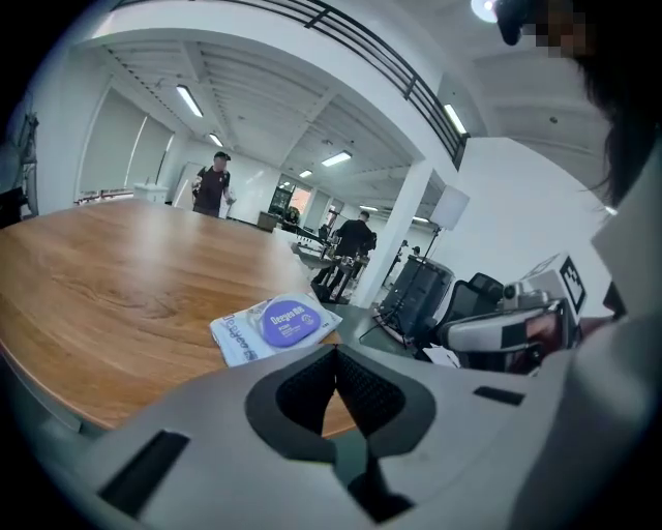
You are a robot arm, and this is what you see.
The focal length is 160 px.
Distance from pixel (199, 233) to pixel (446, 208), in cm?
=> 189.4 cm
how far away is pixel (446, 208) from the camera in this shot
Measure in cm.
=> 131.1 cm
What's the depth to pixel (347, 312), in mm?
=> 2035 mm
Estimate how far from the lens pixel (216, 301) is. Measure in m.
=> 0.249 m
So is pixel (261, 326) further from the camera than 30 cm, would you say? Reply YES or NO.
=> NO
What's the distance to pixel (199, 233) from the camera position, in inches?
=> 19.1 in
